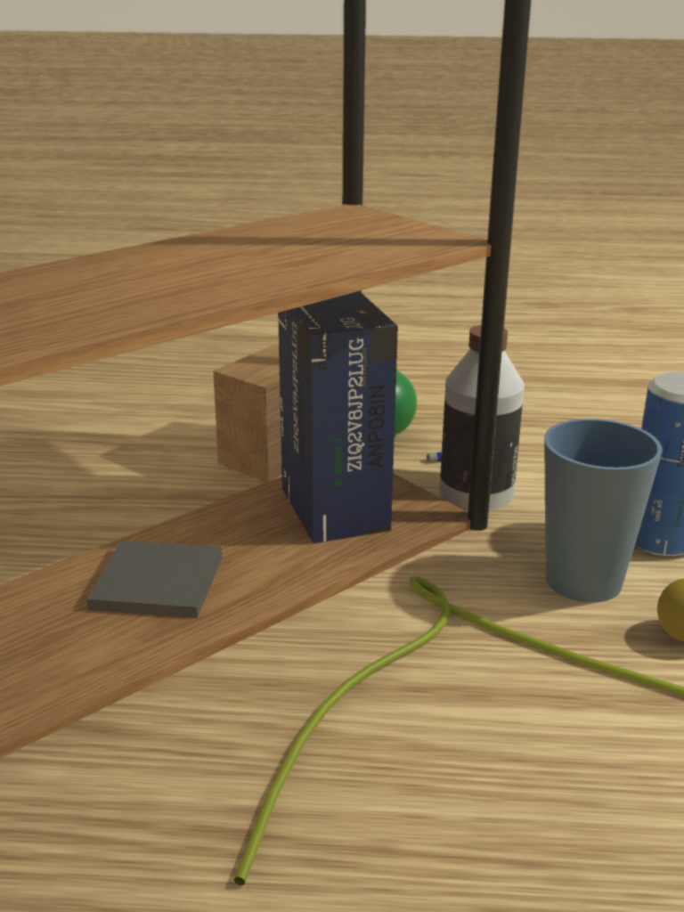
The camera sees the box seen at column 337, row 415 at a depth of 73.6 centimeters.
Measured from the camera, the surface at column 175, row 542 is 77.9 centimeters away.
Taking depth into account, the box seen at column 337, row 415 and the cup seen at column 594, row 503 are 19.0 centimeters apart.
From where the picture was taken, the tile seen at column 156, row 579 is about 71.9 centimeters away.
For the bottle seen at column 464, row 428 versus the cup seen at column 594, row 503, closer to the camera is the cup.
A straight line from the bottle seen at column 464, row 428 to the tile seen at column 156, row 579 would be 26.9 centimeters long.
